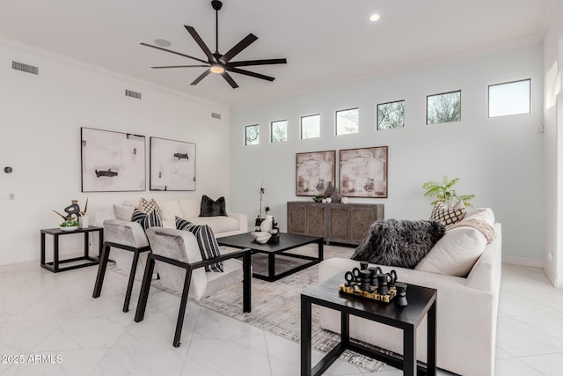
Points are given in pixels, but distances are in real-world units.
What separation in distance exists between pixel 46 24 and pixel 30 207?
271 cm

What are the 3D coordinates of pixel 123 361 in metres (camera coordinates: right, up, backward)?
(-1.08, -1.18, -2.01)

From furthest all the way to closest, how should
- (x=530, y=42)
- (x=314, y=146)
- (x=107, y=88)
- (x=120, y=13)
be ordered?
(x=314, y=146) → (x=107, y=88) → (x=530, y=42) → (x=120, y=13)

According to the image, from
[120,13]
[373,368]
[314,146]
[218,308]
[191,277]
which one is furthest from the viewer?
[314,146]

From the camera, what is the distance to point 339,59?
507 cm

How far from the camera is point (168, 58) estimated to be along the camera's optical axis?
5.00 m

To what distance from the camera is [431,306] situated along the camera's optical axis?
5.69 ft

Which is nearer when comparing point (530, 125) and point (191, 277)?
point (191, 277)

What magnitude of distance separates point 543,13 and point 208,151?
21.3 feet

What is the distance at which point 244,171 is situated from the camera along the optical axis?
7727mm

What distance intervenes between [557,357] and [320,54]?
4578 mm

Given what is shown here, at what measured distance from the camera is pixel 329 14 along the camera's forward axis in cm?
372

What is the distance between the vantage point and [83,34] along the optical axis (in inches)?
166

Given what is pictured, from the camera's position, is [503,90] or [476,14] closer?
[476,14]

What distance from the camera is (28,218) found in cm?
462

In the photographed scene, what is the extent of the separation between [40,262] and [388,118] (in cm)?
632

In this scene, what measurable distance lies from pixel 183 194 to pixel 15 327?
14.8 feet

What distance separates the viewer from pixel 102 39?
434 cm

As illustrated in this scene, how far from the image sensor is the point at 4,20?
3.88 meters

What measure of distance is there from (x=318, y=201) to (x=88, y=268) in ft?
13.6

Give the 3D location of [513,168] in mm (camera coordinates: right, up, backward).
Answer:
(3551, 296, -4516)

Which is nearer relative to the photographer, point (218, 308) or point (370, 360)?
point (370, 360)

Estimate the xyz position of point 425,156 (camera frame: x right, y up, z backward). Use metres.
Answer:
(2.56, 0.56, -5.25)
